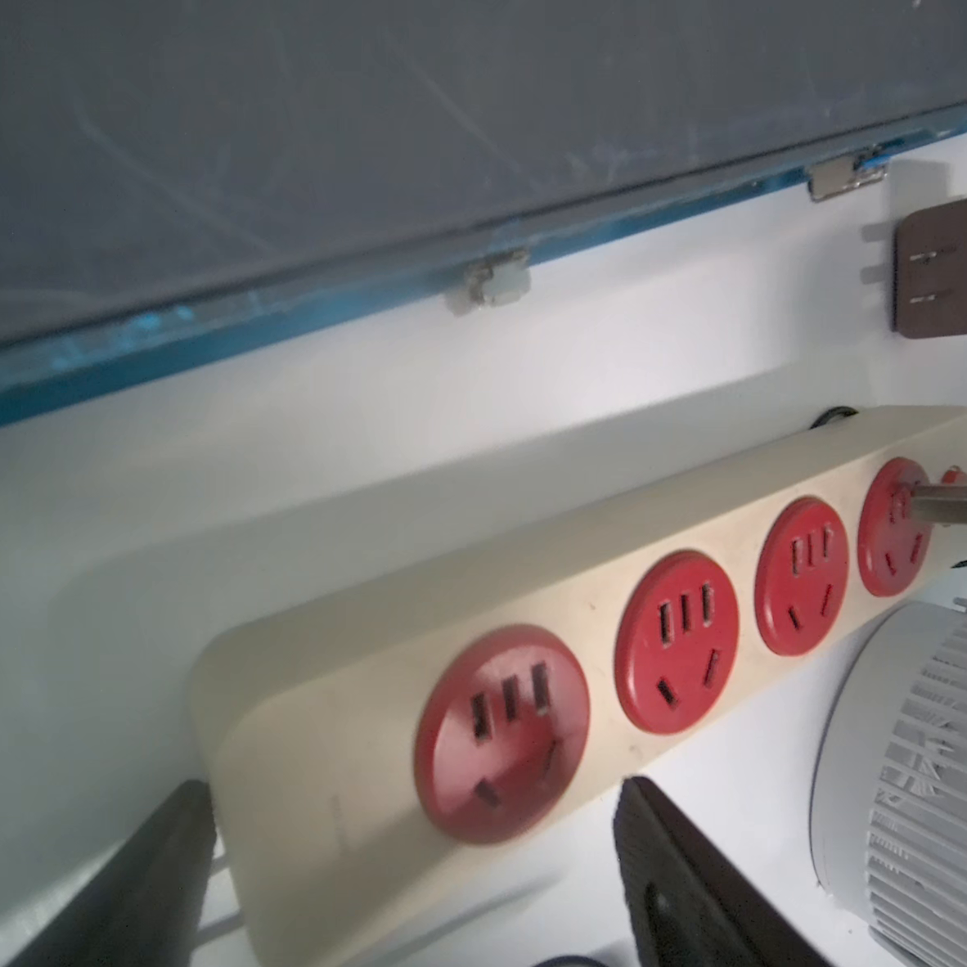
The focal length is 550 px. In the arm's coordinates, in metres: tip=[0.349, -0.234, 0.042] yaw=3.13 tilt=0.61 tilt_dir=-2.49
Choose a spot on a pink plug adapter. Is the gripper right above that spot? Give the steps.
Pink plug adapter: pixel (960, 263)
Where the gripper would land: (413, 799)
Offset right in the image ≈ 0.209 m
Offset up in the image ≈ 0.110 m
Image right, in the arm's axes = (cos(yaw), sin(yaw)) = (cos(3.13), sin(3.13)) = (-1.000, 0.012)
Image up, in the arm's axes = (-sin(yaw), cos(yaw)) = (-0.012, -1.000)
Move = offset right × image right + offset up × image up = 0.209 × (-1.000, 0.012) + 0.110 × (-0.012, -1.000) = (-0.210, -0.107) m
Target = tip + move = (0.349, -0.234) + (-0.210, -0.107) = (0.139, -0.341) m
Length of the move = √((-0.210)² + (-0.107)²) = 0.236 m
Lined up (within 0.02 m)? 0.236 ≥ 0.02, so no
